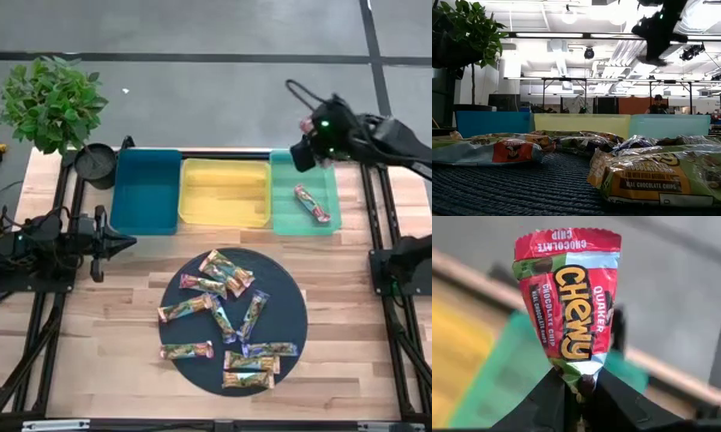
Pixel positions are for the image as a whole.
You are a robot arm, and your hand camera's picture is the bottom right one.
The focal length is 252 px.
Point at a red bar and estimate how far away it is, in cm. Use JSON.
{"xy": [569, 303], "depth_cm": 8.3}
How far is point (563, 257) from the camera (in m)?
0.083
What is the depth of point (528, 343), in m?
0.369
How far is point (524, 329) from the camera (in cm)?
32.9
